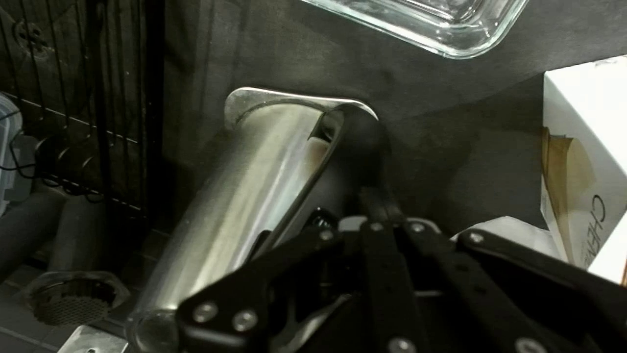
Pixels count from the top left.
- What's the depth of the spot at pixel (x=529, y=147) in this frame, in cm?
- 34.7 centimeters.
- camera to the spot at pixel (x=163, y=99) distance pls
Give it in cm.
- 40.8 centimeters.
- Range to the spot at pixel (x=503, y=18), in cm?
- 23.7 centimeters.
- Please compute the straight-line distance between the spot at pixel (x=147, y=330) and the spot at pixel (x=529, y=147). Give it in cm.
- 35.4 centimeters.
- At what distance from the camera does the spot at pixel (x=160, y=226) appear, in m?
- 0.540 meters.
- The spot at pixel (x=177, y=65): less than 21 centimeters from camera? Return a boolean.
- False
